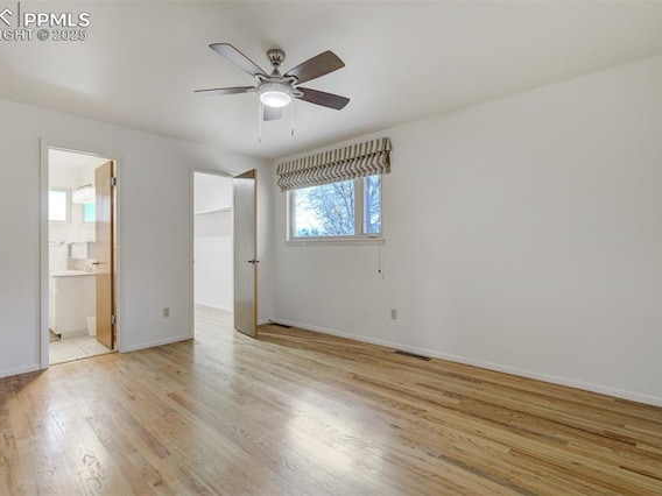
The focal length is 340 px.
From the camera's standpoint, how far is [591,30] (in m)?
2.24

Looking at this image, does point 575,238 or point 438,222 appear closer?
point 575,238

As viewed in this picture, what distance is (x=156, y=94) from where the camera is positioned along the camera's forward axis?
293 cm

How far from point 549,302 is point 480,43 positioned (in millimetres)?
2128

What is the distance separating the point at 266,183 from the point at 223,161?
0.76 m

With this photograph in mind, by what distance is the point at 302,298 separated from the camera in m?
4.93

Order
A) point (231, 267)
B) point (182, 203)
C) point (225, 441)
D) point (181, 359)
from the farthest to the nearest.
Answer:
point (231, 267)
point (182, 203)
point (181, 359)
point (225, 441)

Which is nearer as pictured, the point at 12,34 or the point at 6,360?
the point at 12,34

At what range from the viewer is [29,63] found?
93.8 inches

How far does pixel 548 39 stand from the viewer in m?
2.30

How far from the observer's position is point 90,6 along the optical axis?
1.85 m

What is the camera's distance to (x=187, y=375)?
3.04 meters

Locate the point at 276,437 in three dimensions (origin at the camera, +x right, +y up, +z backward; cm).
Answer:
(-34, -116, -208)

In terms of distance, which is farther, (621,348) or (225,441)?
(621,348)

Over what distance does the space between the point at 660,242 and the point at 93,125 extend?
16.8 ft

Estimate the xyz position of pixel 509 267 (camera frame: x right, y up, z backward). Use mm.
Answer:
(1628, -176, -3199)

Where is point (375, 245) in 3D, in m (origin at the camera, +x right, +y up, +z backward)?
(0.53, 0.03, -4.13)

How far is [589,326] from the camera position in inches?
112

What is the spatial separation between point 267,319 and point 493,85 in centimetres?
413

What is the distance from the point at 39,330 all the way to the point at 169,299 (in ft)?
4.16

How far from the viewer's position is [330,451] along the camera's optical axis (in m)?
1.95

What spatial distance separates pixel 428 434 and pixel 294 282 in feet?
10.4

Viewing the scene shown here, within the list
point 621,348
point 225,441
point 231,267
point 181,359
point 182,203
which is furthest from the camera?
point 231,267
